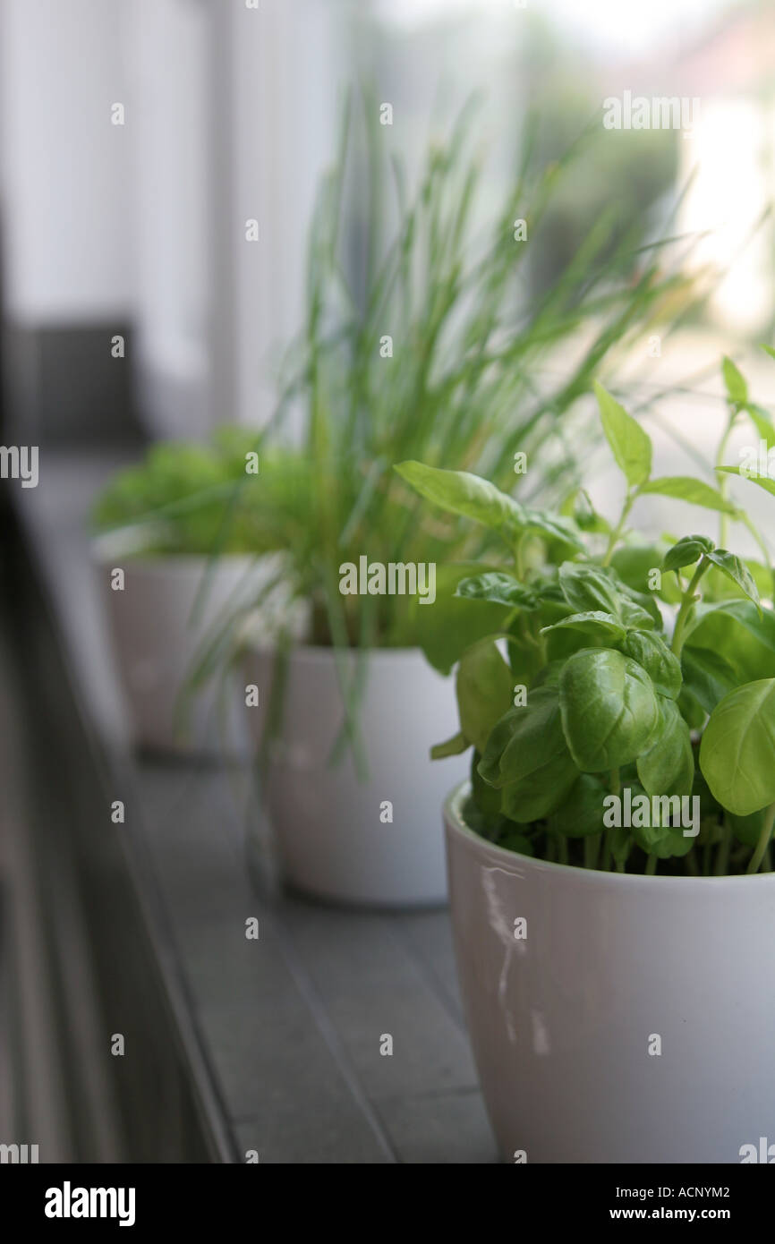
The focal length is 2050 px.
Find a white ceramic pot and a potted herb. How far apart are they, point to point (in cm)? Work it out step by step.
White ceramic pot: pixel (346, 801), depth ≈ 101.9 cm
Potted herb: pixel (360, 524), depth ≈ 102.8 cm
Difference across the image ≈ 13.9 cm
Depth difference = 102.8 − 101.9 = 0.9 cm
Total distance = √(difference across the image² + depth difference²) = √(13.9² + 0.9²) = 13.9 cm
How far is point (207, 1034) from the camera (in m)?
0.939
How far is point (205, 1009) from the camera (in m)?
0.963
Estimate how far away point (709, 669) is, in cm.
75.7
